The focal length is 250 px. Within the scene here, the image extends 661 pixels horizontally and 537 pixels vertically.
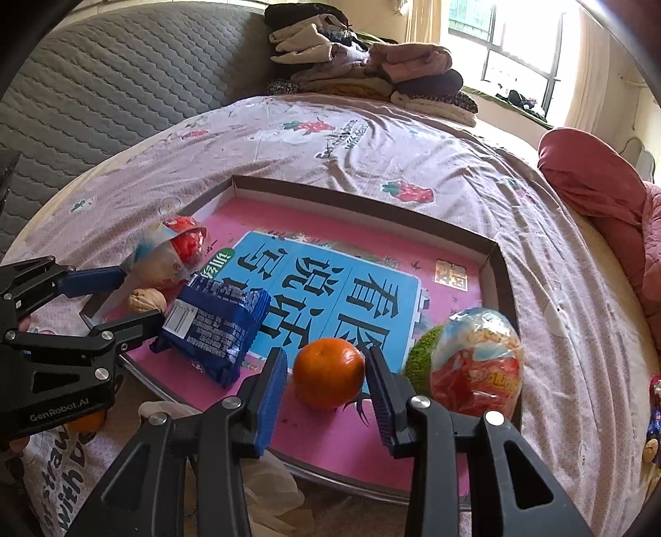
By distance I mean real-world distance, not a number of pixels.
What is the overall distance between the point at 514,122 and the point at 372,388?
9.668 feet

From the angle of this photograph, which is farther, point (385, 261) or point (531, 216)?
point (531, 216)

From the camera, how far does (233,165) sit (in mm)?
330

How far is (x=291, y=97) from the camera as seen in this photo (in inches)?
27.25

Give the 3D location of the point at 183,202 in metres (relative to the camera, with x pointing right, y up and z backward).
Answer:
(-0.178, 0.107, -0.263)

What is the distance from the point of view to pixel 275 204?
0.869 feet

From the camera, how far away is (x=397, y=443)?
61 millimetres

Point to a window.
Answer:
[509, 46]

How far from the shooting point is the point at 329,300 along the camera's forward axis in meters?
0.185

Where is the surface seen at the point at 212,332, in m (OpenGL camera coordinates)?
(-0.066, -0.025, -0.133)

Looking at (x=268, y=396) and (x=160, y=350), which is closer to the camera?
(x=268, y=396)

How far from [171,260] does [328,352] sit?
132 millimetres

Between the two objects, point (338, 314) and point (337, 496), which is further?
point (338, 314)

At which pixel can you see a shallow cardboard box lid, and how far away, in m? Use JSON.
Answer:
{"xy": [502, 264], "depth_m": 0.187}

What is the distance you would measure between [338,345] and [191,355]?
8.5 centimetres

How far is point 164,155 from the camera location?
14.74 inches

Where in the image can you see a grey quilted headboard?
(107, 70)

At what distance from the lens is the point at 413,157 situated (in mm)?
385

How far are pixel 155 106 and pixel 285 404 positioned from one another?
91.4 centimetres

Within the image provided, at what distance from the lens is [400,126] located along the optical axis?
506 millimetres
